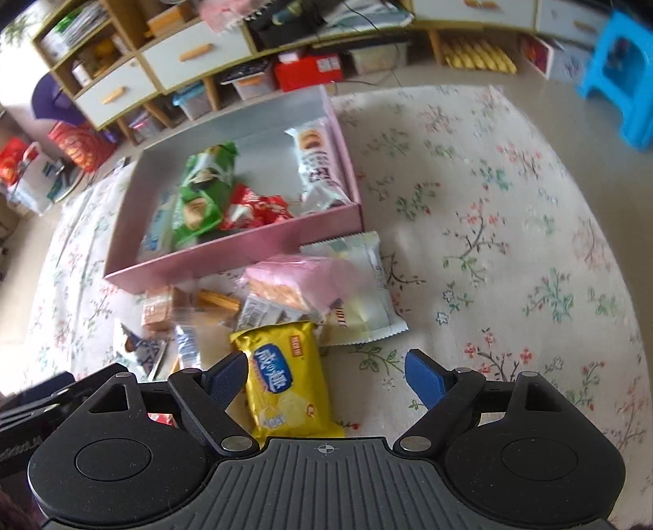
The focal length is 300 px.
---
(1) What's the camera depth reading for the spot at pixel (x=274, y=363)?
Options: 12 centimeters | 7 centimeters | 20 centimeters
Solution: 20 centimeters
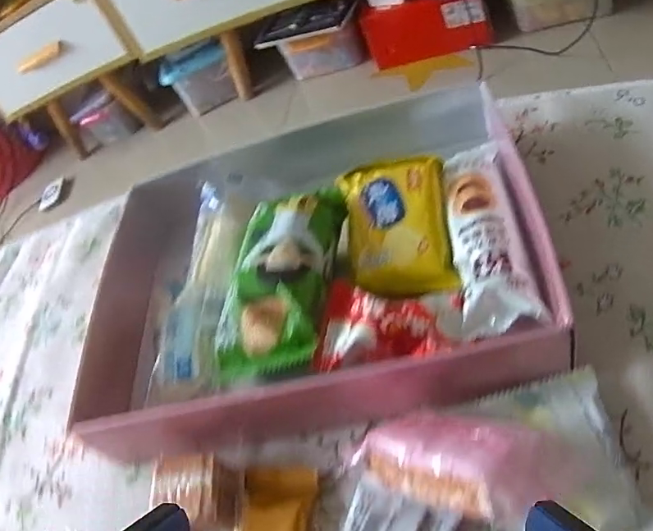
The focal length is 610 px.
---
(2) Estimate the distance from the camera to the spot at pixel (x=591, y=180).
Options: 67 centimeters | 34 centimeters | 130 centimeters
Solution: 34 centimeters
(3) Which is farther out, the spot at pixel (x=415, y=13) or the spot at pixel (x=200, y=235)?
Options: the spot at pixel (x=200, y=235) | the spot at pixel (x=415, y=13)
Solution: the spot at pixel (x=415, y=13)
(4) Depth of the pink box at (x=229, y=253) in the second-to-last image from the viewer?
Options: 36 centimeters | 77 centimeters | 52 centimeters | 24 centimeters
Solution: 24 centimeters
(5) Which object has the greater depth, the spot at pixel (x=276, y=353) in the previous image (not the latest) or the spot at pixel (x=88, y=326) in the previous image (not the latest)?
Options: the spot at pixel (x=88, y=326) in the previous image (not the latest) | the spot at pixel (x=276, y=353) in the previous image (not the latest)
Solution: the spot at pixel (x=88, y=326) in the previous image (not the latest)
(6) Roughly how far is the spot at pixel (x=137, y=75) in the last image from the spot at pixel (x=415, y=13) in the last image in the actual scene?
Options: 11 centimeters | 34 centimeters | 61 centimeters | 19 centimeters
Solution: 61 centimeters
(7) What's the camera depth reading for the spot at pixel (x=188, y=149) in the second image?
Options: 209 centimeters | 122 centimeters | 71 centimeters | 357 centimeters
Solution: 122 centimeters
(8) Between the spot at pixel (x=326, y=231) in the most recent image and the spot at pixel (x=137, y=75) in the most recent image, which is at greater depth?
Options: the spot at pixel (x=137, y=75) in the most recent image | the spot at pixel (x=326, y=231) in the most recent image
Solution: the spot at pixel (x=137, y=75) in the most recent image
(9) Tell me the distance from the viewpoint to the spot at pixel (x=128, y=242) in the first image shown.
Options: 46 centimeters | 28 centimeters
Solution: 28 centimeters
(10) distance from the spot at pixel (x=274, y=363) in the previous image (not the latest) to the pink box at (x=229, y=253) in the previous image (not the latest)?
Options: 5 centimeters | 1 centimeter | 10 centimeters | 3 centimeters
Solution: 10 centimeters
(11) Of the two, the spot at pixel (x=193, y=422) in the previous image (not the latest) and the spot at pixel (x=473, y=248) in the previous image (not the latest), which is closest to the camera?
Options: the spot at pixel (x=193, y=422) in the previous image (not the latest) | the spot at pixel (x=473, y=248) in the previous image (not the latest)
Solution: the spot at pixel (x=193, y=422) in the previous image (not the latest)
